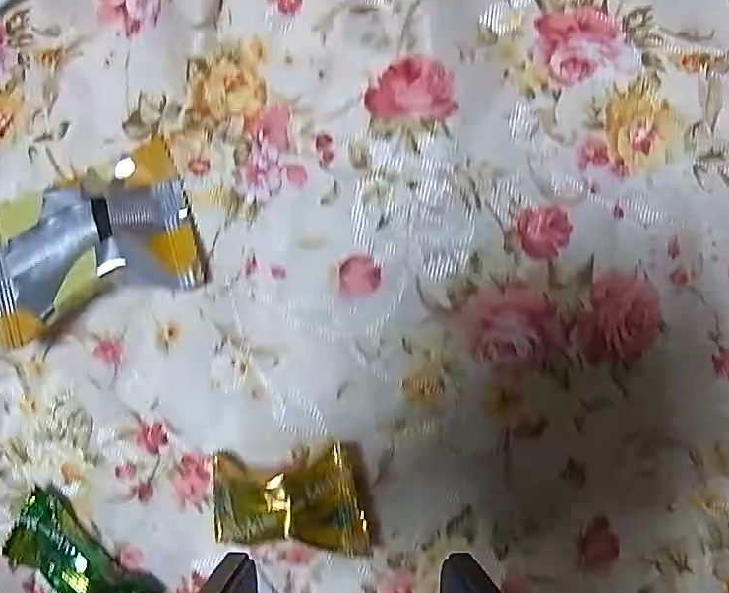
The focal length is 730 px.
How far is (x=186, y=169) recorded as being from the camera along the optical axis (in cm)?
22.6

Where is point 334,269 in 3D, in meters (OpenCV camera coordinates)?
(-0.009, -0.008, 0.213)

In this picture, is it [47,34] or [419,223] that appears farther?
[47,34]

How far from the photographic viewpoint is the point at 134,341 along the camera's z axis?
0.746ft

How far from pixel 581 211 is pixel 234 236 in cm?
10.3

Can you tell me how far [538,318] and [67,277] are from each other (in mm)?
142

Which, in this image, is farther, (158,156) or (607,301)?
(158,156)

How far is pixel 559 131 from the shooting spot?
0.673ft

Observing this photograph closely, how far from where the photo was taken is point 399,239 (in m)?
0.21

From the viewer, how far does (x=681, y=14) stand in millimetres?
198

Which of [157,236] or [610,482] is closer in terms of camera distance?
[610,482]

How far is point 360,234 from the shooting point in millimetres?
212

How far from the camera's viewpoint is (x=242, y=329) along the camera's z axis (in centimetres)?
21.9

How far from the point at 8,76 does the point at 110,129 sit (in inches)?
2.16

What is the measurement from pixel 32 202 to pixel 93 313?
0.04 m

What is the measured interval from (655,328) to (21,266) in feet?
0.64

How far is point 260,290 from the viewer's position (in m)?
0.22

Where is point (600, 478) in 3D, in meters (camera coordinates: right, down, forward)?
(0.068, 0.051, 0.198)

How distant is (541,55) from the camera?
0.21m

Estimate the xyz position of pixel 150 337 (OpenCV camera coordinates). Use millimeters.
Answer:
(-68, 12, 226)

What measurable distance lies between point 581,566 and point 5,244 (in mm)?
208
